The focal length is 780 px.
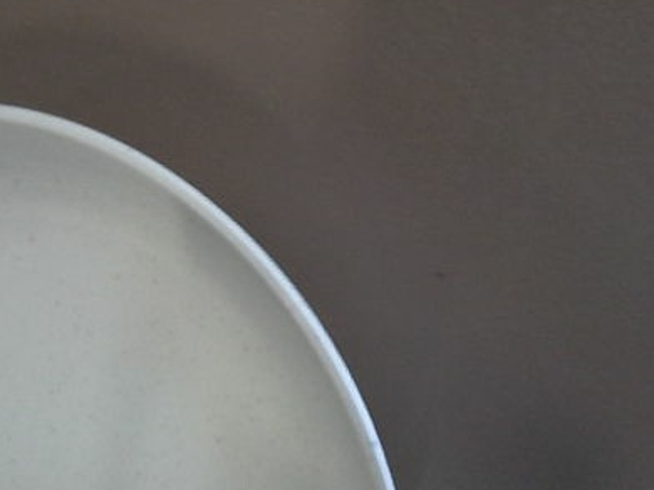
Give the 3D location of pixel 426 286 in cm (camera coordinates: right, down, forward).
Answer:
(2.3, 0.9, 17.6)

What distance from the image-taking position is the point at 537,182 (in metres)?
0.167

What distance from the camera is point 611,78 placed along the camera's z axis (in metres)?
0.159

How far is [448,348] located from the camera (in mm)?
178

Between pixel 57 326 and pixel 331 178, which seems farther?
pixel 57 326

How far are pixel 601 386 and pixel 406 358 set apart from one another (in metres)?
0.043

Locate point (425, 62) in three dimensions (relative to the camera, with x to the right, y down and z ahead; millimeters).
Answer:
(22, -40, 168)

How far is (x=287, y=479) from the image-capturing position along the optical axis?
0.189m

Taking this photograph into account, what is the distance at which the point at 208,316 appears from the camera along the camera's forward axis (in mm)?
188

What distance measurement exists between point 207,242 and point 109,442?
0.060 meters

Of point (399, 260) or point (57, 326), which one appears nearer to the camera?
point (399, 260)

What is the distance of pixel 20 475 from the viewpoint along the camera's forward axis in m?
0.211

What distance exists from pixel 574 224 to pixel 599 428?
0.046m

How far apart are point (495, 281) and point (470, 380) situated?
0.024m

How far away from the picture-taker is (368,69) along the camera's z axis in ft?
0.562

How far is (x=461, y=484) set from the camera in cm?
18.2

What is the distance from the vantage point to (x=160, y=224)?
0.186 m

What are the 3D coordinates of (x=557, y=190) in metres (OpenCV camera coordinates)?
(0.050, -0.012, 0.166)

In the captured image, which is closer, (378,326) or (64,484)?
(378,326)
